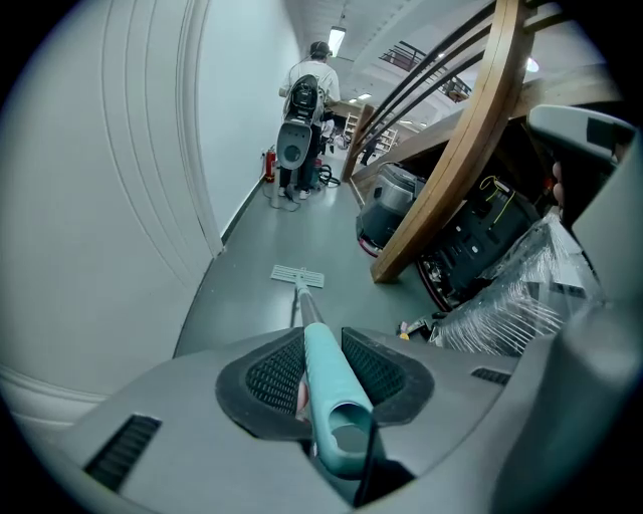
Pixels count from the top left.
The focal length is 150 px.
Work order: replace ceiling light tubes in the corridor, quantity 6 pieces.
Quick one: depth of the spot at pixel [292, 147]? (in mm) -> 1420
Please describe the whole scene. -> A wide-angle view looks down a grey-floored passage with a white wall on the left and a wooden structure with railings on the right. Someone in a cap and light top stands further along, near a grey and white device. Grey and dark equipment and something in clear plastic wrap sit by the wooden beams, and a teal tube is held in the gripper up front.
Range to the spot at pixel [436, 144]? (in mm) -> 848
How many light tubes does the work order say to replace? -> The work order says to replace 6 light tubes.
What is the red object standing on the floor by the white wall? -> A fire extinguisher
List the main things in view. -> Teal tube, gripper, person, fire extinguisher, wooden beams, railings, grey and dark equipment, plastic-wrapped item, ceiling lights
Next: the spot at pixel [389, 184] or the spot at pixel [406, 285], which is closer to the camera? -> spot at pixel [389, 184]
